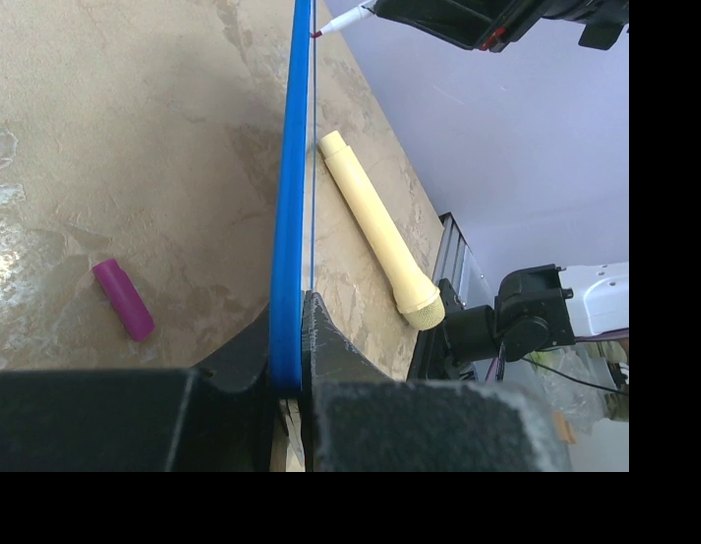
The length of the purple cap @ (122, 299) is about 42 millimeters.
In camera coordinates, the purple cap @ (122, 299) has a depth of 183 millimeters.
